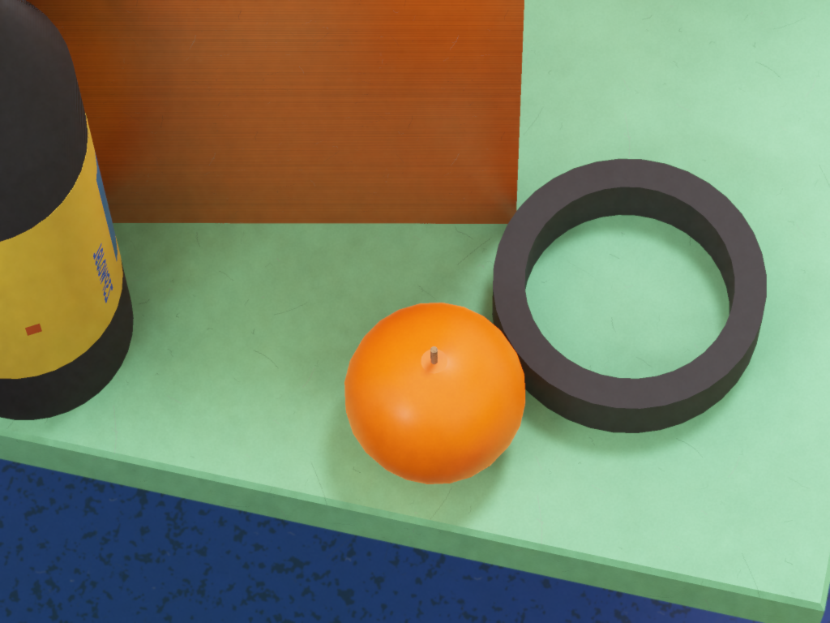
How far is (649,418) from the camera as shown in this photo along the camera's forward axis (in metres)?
1.09

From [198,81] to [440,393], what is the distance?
5.32 inches

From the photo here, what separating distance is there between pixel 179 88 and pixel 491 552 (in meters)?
0.20

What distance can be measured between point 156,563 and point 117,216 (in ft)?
3.05

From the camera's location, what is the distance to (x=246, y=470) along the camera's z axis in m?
1.10

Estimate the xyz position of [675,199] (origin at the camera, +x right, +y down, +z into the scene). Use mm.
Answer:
(96, -41, 1119)

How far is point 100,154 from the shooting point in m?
1.09

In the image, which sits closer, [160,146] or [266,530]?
[160,146]

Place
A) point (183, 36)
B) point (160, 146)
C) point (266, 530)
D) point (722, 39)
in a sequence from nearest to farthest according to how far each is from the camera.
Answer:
point (183, 36) < point (160, 146) < point (722, 39) < point (266, 530)

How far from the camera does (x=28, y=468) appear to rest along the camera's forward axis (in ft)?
6.80

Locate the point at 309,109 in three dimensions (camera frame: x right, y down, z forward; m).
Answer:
(-0.037, -0.070, 1.058)

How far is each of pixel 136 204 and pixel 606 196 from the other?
17.4cm

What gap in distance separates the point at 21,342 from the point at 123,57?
106 millimetres

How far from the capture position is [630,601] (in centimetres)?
202.8

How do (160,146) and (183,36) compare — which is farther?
(160,146)

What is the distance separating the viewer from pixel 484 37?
3.312 ft

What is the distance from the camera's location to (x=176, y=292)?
113.2cm

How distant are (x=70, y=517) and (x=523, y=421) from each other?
99.2cm

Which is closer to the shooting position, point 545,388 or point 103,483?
point 545,388

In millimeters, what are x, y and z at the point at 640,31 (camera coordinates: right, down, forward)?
(87, -108, 1173)

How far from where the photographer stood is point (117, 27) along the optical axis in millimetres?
1005

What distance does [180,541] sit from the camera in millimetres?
2050

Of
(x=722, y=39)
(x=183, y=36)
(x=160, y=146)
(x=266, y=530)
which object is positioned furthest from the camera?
(x=266, y=530)
